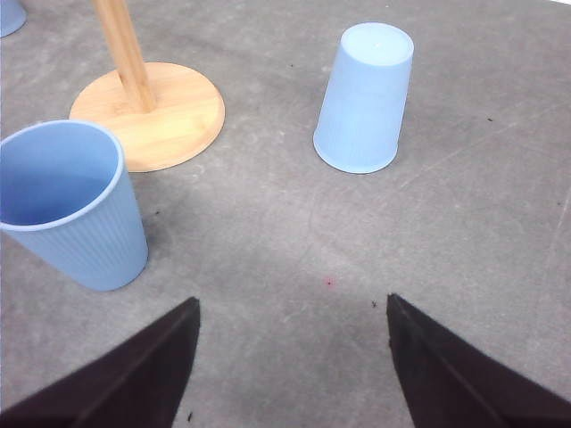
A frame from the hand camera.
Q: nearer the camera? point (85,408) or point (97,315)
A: point (85,408)
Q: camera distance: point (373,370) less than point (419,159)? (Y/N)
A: Y
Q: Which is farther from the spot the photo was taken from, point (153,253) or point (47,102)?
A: point (47,102)
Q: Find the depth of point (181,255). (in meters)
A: 0.324 metres
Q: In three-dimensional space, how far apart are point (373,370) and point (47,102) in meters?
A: 0.406 metres
